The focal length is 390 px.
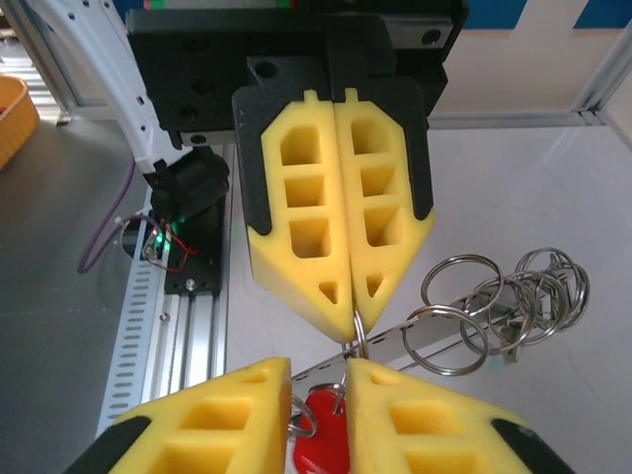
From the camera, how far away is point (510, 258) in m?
0.546

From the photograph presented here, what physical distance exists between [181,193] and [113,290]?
0.172 m

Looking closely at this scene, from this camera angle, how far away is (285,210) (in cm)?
9.8

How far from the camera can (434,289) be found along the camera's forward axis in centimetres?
51.1

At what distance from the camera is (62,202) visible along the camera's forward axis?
568 millimetres

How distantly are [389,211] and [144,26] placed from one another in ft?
0.267

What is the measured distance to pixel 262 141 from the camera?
10.0cm

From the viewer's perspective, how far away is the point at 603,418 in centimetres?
42.7

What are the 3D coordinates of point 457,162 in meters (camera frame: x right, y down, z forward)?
(0.243, -0.126, 0.655)

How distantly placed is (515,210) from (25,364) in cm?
68.6

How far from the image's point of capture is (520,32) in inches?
26.67

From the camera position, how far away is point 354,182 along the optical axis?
0.104 metres

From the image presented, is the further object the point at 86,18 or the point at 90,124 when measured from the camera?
the point at 90,124

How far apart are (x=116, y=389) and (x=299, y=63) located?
1.433 feet

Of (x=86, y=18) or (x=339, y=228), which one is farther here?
(x=86, y=18)

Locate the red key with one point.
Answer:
(321, 448)

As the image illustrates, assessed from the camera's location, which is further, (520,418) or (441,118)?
(441,118)

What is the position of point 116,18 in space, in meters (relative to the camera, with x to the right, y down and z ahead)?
(-0.190, -0.210, 0.369)
